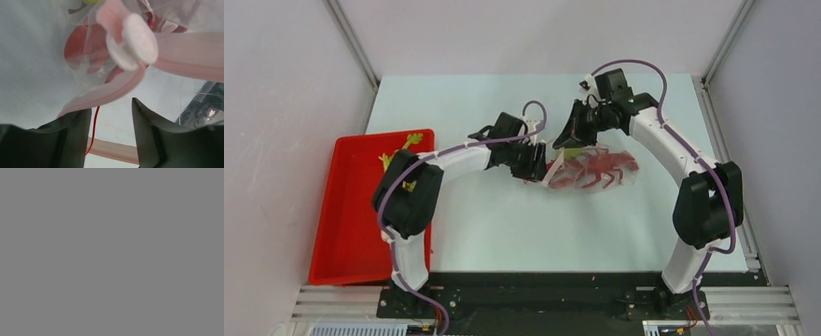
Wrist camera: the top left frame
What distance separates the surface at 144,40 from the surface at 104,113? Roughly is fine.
I get 14 centimeters.
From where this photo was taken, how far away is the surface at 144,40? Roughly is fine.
It's about 9 centimeters away.
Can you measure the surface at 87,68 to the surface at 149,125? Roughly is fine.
Roughly 11 centimeters.
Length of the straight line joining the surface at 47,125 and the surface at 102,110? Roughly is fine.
Around 12 centimeters, point to point.
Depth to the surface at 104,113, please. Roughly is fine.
It's 20 centimeters away.
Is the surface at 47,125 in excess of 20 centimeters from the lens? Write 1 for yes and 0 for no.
0
